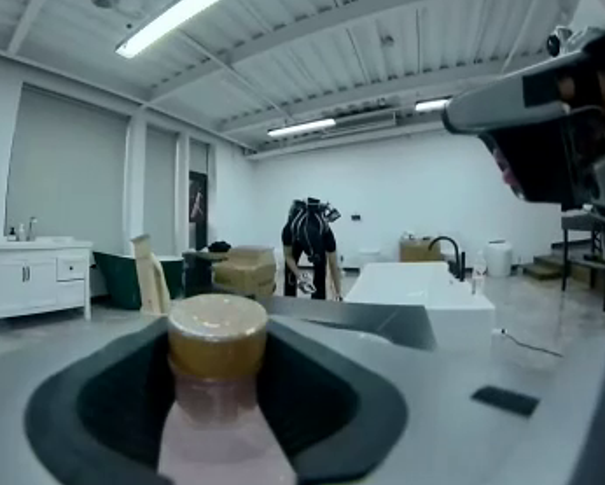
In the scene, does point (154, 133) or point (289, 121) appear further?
point (289, 121)

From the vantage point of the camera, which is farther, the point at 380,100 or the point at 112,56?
the point at 380,100

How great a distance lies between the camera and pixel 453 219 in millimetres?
4666

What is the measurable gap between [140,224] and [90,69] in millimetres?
2107

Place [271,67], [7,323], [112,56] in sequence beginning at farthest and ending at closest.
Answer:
1. [271,67]
2. [112,56]
3. [7,323]

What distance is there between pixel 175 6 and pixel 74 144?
2.079m

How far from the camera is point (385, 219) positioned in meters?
5.011

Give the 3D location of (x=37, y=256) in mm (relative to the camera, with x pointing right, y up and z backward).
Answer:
(-2161, -231, -1502)

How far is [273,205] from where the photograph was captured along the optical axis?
5.454m

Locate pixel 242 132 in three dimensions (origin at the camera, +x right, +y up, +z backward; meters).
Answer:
(-1.007, 1.970, -4.362)

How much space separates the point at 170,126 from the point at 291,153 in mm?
2547

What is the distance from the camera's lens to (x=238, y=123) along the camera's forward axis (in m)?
4.045

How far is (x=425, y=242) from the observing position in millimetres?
4335

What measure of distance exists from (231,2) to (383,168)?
12.844 feet

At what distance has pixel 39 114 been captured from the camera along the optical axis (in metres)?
1.625

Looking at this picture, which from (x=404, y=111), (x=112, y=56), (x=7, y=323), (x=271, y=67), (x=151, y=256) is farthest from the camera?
(x=404, y=111)

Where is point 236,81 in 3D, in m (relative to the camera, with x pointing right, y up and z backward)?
(-0.738, 2.057, -2.906)

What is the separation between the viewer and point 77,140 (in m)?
2.129

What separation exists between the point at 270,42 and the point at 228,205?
303.3 cm

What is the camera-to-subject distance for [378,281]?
2079mm

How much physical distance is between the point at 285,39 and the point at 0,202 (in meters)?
3.177

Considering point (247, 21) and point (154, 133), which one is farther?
point (154, 133)

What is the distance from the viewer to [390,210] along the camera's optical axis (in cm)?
497.1
